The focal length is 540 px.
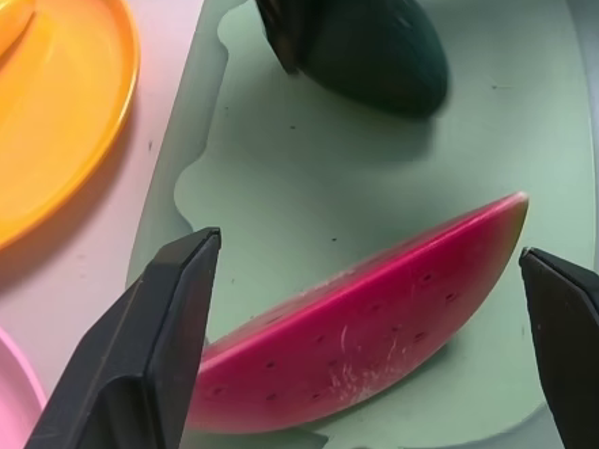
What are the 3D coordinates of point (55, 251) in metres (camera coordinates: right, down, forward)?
(-0.112, 0.013, 0.252)

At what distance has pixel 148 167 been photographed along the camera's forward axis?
0.26 meters

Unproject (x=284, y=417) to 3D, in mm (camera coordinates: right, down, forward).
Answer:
(-5, 61, 169)

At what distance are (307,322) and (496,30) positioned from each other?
198mm

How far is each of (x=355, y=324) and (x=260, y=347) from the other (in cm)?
2.9

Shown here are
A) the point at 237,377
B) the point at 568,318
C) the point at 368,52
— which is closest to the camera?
the point at 568,318

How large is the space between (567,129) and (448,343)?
0.378 feet

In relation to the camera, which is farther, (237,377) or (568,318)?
(237,377)

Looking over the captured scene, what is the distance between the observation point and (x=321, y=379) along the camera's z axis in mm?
165

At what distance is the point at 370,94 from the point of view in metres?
0.24

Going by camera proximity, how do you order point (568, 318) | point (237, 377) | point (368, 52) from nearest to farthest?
point (568, 318) < point (237, 377) < point (368, 52)

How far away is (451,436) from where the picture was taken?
0.622 feet

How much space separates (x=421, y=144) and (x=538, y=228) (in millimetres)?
63

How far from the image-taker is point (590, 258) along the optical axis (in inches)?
8.31

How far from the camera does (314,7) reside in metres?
0.23

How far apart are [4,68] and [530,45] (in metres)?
0.27

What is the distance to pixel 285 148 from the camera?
25.3 centimetres

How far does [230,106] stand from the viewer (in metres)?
0.27

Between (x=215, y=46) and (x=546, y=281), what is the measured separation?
0.23 m

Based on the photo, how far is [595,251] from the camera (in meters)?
0.21

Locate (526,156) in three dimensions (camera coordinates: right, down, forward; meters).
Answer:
(0.101, -0.030, 0.235)

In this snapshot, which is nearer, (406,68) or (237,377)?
(237,377)
